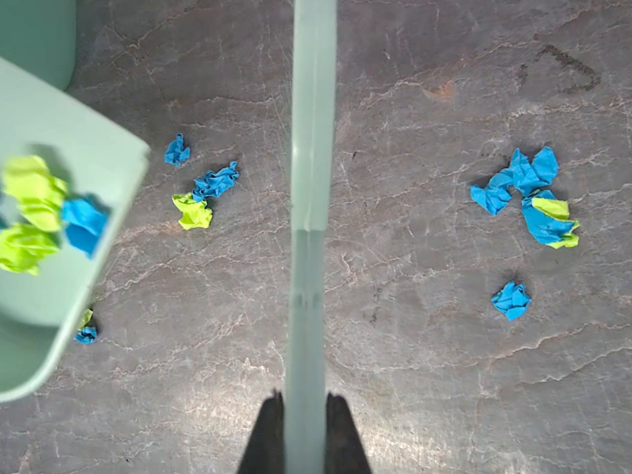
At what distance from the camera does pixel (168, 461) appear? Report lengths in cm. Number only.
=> 36.9
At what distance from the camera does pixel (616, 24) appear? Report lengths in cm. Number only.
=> 26.9
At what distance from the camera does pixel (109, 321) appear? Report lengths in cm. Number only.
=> 38.1
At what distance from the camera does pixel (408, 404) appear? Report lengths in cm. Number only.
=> 31.6
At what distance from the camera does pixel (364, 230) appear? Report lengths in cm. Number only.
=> 31.8
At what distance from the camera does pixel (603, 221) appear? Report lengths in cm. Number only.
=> 27.8
